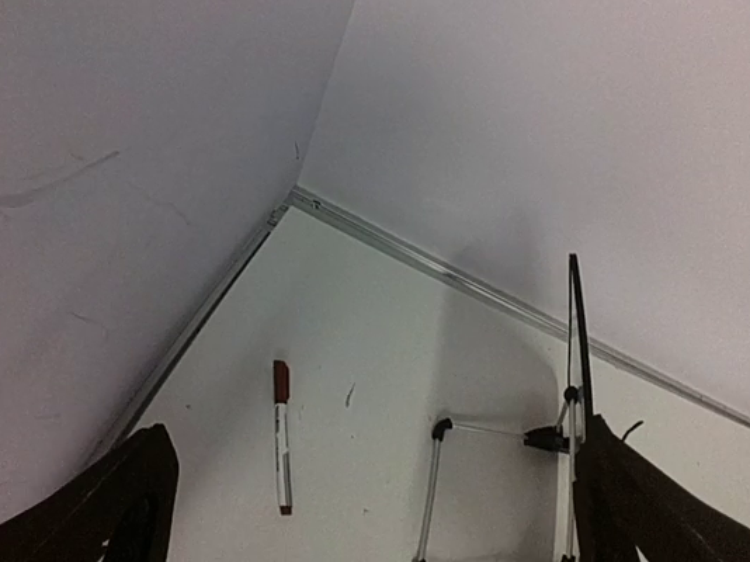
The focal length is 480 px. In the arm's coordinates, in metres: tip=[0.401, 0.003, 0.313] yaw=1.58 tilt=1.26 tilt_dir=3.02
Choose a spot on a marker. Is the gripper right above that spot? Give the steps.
Marker: at (281, 371)
Where the gripper would land: (233, 551)
Gap right in the picture ≈ 0.023 m
Gap up in the picture ≈ 0.171 m
Picture right, in the arm's axes = (cos(yaw), sin(yaw)) = (cos(1.58), sin(1.58)) = (-0.009, 1.000)
Picture up, in the arm's axes = (-sin(yaw), cos(yaw)) = (-1.000, -0.009)
Move = gap right * picture right + gap up * picture up = 0.023 * (-0.009, 1.000) + 0.171 * (-1.000, -0.009) = (-0.171, 0.021) m
Target = tip + move = (0.401, 0.003) + (-0.171, 0.021) = (0.230, 0.024) m
Distance to move = sqrt((-0.171)^2 + 0.021^2) = 0.172 m
Lined up (within 0.02 m)? 0.172 >= 0.02, so no
